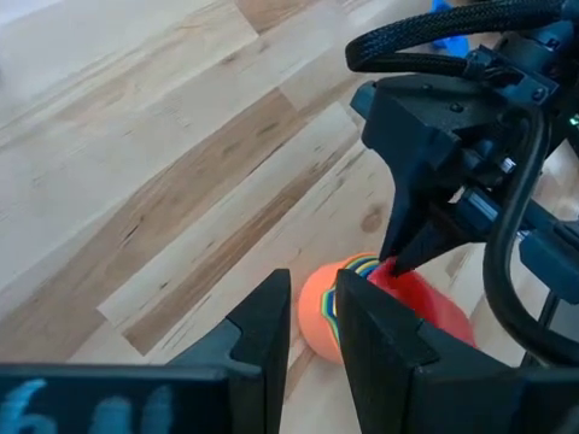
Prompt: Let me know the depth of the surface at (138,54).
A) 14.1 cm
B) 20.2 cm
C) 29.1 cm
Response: C

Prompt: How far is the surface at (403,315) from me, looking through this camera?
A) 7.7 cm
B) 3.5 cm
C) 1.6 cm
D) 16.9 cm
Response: A

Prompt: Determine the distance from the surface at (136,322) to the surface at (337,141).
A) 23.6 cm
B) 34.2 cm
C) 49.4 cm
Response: A

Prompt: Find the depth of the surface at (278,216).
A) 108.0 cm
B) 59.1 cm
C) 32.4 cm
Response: C

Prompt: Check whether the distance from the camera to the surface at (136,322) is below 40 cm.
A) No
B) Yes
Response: B

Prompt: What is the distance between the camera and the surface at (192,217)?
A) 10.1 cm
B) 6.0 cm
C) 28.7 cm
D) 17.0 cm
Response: C

